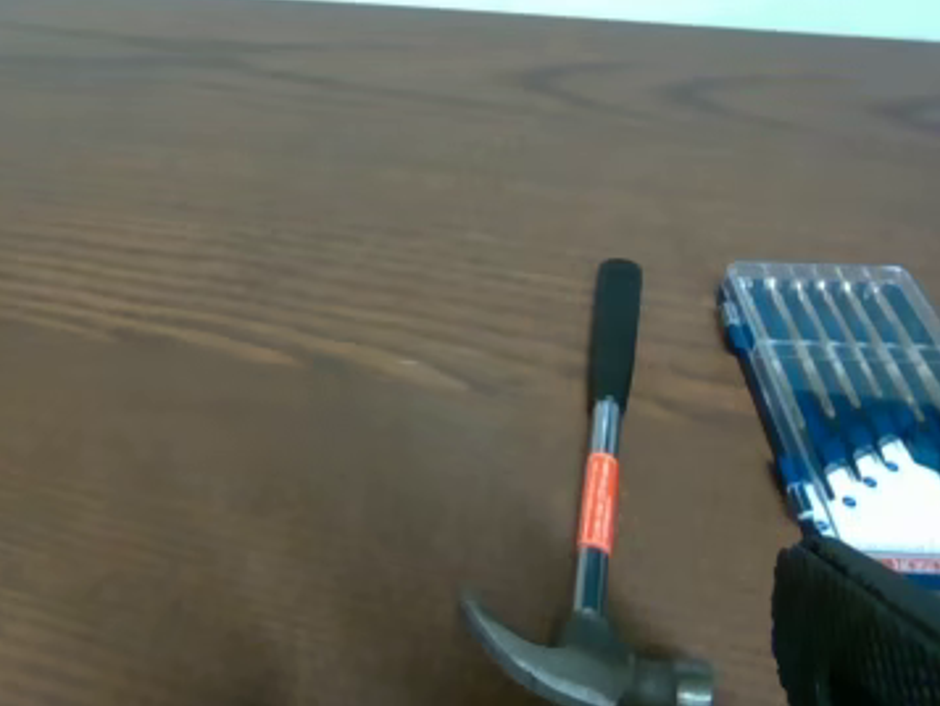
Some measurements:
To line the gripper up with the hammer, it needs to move 5.6 centimetres right.
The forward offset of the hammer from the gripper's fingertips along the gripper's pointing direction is 7.6 centimetres.
